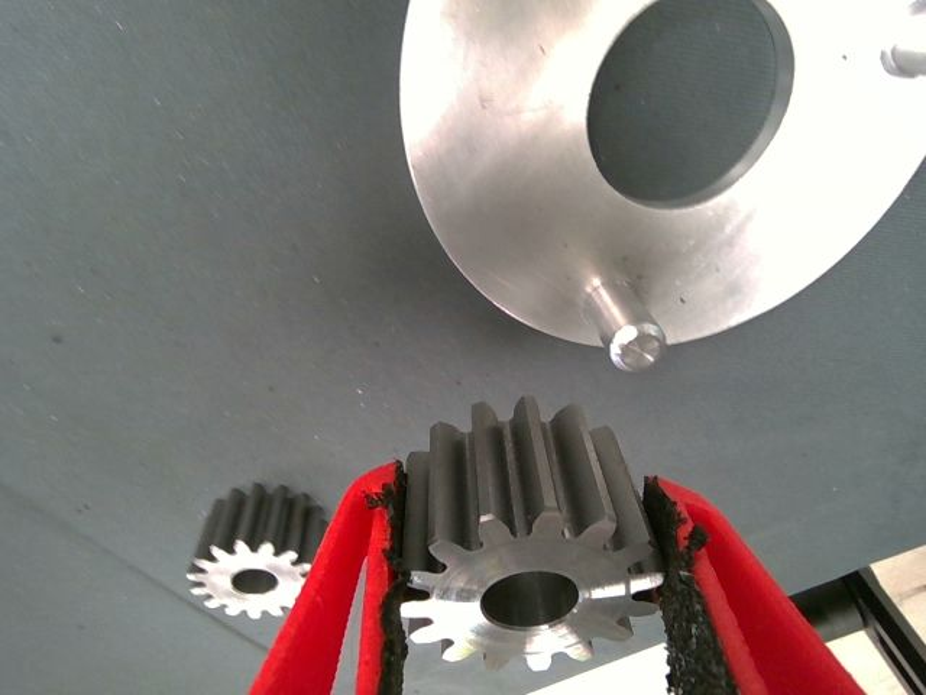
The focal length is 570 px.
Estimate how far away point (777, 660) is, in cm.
6.2
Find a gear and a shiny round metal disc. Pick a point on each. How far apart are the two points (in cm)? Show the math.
Gear: at (528, 550), depth: about 8.0 cm
Shiny round metal disc: at (523, 209), depth: about 13.8 cm
Difference across the image: about 6.3 cm
Depth difference = 13.8 - 8.0 = 5.8 cm
Straight-line distance = sqrt(difference across the image^2 + depth difference^2) = sqrt(6.3^2 + 5.8^2) = 8.6 cm
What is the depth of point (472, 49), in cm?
11.7
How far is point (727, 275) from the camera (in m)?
0.155
